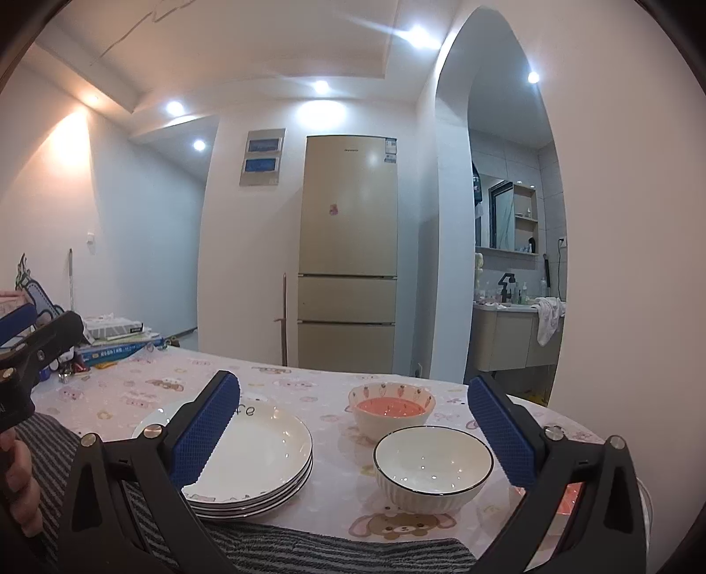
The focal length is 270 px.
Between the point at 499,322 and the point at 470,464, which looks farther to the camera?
the point at 499,322

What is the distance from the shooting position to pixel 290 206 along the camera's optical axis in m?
1.878

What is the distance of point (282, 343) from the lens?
165.3 cm

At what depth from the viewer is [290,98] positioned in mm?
1822

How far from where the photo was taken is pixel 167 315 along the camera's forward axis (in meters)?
2.889

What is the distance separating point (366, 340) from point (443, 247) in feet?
2.241

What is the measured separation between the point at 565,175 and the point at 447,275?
1.046m

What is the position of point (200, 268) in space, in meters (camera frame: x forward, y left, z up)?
(1.892, 1.185, 0.205)

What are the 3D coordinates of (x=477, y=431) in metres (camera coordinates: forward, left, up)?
(0.353, -0.196, -0.213)

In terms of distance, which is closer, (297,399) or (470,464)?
(470,464)

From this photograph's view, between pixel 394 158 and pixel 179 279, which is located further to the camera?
pixel 179 279

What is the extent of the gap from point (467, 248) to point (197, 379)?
1.489 meters

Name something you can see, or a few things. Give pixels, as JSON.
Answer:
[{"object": "striped cloth", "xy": [331, 552]}]

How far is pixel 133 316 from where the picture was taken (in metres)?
2.265

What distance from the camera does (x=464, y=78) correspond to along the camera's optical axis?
119.6 cm

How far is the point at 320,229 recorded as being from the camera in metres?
1.399

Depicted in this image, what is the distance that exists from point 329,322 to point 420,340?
0.694 metres

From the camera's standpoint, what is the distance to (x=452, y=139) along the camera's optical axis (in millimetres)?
1439
